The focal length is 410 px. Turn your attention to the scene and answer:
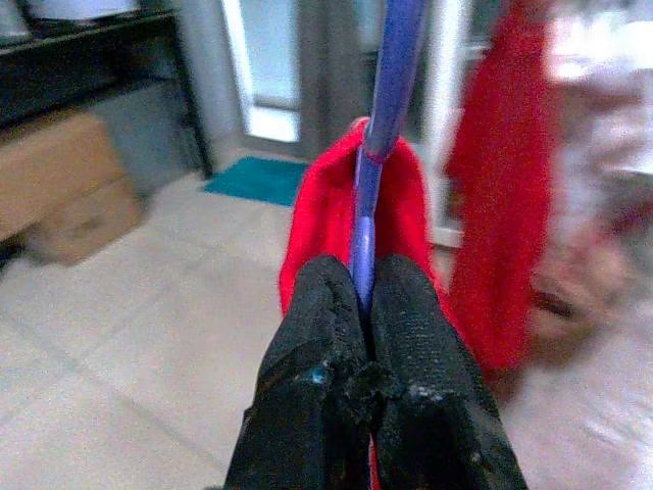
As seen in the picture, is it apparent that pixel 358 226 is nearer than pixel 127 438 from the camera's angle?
Yes

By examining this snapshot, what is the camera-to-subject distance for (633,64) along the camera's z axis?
0.277 metres

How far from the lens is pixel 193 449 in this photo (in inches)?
33.52

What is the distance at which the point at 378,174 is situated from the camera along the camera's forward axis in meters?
0.086

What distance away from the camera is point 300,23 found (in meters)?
1.289

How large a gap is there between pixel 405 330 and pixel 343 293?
0.014 metres

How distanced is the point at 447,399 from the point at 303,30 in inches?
55.59

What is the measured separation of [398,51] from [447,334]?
0.150 feet

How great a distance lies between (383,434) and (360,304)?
27 millimetres

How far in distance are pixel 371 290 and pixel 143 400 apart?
1.025 meters

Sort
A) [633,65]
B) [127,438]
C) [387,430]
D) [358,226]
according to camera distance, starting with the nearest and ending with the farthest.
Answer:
[387,430] < [358,226] < [633,65] < [127,438]

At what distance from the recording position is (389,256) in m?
0.091

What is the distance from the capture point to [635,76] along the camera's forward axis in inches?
10.81

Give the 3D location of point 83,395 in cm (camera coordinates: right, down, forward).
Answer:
(-57.3, 37.2, 96.9)

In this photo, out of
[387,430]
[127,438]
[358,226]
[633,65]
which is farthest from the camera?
[127,438]

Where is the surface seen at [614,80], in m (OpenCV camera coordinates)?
(0.207, -0.113, 0.289)

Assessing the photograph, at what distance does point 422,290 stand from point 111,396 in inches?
42.73

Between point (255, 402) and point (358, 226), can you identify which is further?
point (358, 226)

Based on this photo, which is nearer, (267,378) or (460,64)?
(267,378)

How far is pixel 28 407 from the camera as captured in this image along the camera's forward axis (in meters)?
0.958

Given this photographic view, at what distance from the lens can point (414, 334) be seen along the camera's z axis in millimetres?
66

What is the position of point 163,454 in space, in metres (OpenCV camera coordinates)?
(-0.334, 0.450, 0.848)

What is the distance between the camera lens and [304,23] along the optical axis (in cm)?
127.7
